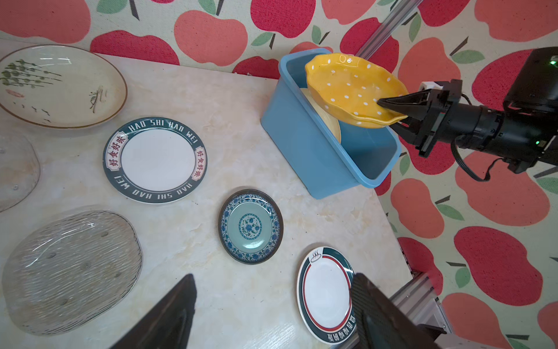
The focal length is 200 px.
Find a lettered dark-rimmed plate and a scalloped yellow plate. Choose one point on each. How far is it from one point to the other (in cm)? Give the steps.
Lettered dark-rimmed plate: at (154, 154), depth: about 40.6 cm
Scalloped yellow plate: at (347, 81), depth: about 38.9 cm
Offset in the image plane: about 41.9 cm
Depth offset = 40.6 - 38.9 = 1.7 cm
Total distance = sqrt(offset in the image plane^2 + depth offset^2) = sqrt(41.9^2 + 1.7^2) = 41.9 cm
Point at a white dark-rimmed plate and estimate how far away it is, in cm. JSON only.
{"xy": [326, 274], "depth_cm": 47.7}
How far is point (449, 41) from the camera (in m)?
0.534
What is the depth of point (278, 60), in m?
0.653
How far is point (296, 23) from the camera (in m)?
0.560
